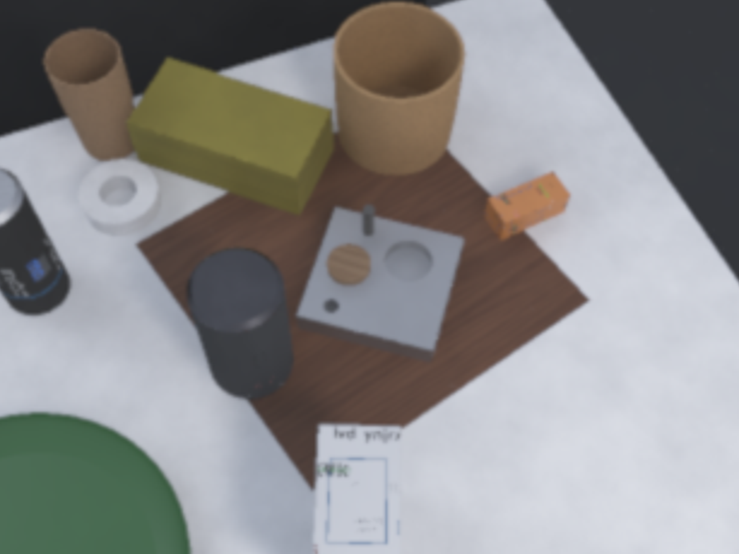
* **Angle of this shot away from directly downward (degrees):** 31°
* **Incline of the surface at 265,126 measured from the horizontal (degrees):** 0°
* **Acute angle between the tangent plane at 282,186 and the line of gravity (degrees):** 1°
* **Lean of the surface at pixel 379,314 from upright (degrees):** 90°
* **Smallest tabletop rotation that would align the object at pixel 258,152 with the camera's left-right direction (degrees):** 21°
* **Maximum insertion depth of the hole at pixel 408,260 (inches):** 0.4 inches
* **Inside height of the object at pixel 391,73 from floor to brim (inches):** 3.7 inches
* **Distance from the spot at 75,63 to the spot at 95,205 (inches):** 4.8 inches
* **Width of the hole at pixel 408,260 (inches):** 1.5 inches
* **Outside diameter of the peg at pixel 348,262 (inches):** 1.4 inches
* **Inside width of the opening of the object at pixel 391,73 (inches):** 4.0 inches
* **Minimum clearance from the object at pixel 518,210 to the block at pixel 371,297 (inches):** 1.4 inches
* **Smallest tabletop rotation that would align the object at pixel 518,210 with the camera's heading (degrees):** 61°
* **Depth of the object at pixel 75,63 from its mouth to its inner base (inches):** 3.9 inches
